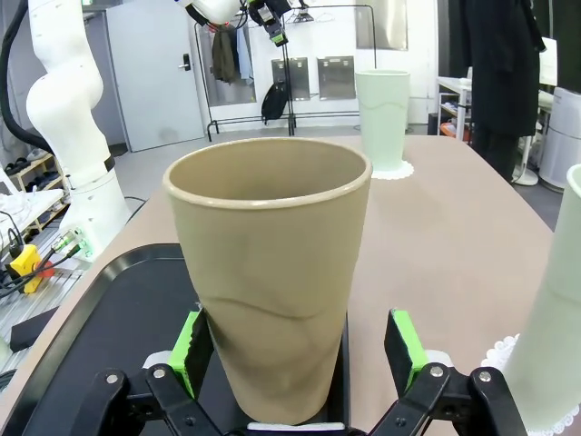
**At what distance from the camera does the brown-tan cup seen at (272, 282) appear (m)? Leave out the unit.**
0.11

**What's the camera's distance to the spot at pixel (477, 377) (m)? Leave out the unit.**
0.08

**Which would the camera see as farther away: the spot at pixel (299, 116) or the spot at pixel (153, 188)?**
spot at pixel (299, 116)

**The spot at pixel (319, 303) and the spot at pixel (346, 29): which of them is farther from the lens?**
spot at pixel (346, 29)

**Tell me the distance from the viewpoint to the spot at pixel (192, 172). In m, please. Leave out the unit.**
0.14

